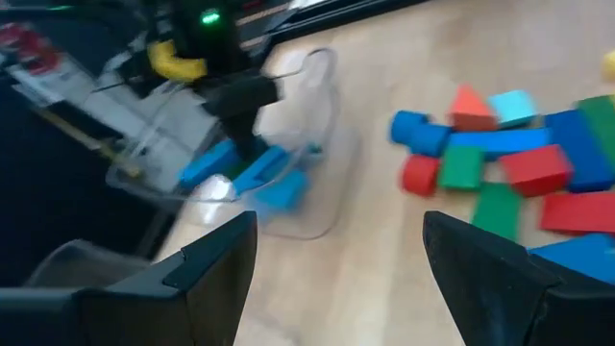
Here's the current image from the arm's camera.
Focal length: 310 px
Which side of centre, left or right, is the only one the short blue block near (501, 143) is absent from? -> left
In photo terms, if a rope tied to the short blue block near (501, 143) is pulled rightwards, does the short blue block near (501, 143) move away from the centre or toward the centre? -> away from the centre
